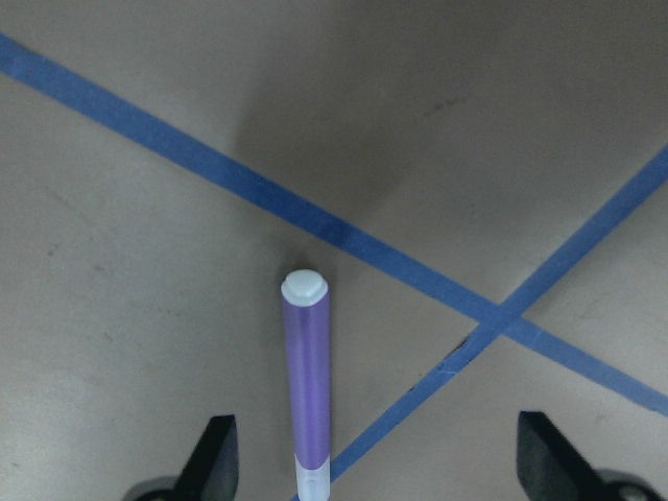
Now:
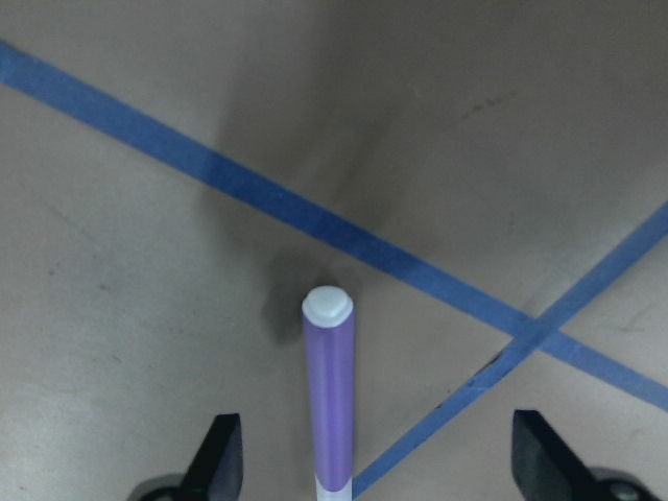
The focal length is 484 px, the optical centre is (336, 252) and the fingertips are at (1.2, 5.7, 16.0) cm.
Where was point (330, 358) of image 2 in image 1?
[307, 336]
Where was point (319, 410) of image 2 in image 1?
[297, 388]
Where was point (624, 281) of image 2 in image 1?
[579, 270]
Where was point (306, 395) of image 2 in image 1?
[286, 375]
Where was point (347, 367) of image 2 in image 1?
[322, 346]
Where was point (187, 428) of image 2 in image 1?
[174, 406]
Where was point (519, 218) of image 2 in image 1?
[479, 209]
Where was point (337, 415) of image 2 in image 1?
[314, 393]
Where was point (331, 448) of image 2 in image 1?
[309, 425]
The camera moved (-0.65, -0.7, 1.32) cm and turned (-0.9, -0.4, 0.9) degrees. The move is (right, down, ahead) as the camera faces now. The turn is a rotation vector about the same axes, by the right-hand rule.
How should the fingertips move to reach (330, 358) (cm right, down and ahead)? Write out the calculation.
In image 1: (307, 336)
Lens distortion: small
Corrected for the turn = (307, 336) rotated by (0.9, 0.4, -0.9) degrees = (312, 329)
Disparity in y = 329 − 358 = -29 px
Pixels from centre = 329 − 252 = 77 px
Depth = (focal length × move down − pixels from centre × move ahead) ÷ disparity = (484 × (-0.7) − 77 × 1.32) ÷ (-29) = (-338.8 − 101.64) ÷ (-29) = -440.44 ÷ (-29) = 15.2 cm
Right of the camera = (x − centre x) × depth ÷ focal length = (330 − 336) × 15.2 ÷ 484 = -0.2 cm
Down from the camera = (y − centre y) × depth ÷ focal length = (358 − 252) × 15.2 ÷ 484 = 3.3 cm
From the fingertips = (right, down, depth) − fingertips = (-0.2, 3.3, 15.2) − (1.2, 5.7, 16.0) = (-1.4, -2.4, -0.8) cm
Between the fingers? no
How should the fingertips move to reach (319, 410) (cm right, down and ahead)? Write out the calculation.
In image 1: (297, 388)
Lens distortion: small
Corrected for the turn = (297, 388) rotated by (0.9, 0.4, -0.9) degrees = (303, 380)
Disparity in y = 380 − 410 = -30 px
Pixels from centre = 380 − 252 = 128 px
Depth = (focal length × move down − pixels from centre × move ahead) ÷ disparity = (484 × (-0.7) − 128 × 1.32) ÷ (-30) = (-338.8 − 168.96) ÷ (-30) = -507.76 ÷ (-30) = 16.9 cm
Right of the camera = (x − centre x) × depth ÷ focal length = (319 − 336) × 16.9 ÷ 484 = -0.6 cm
Down from the camera = (y − centre y) × depth ÷ focal length = (410 − 252) × 16.9 ÷ 484 = 5.5 cm
From the fingertips = (right, down, depth) − fingertips = (-0.6, 5.5, 16.9) − (1.2, 5.7, 16.0) = (-1.8, -0.2, 0.9) cm
Between the fingers? maybe
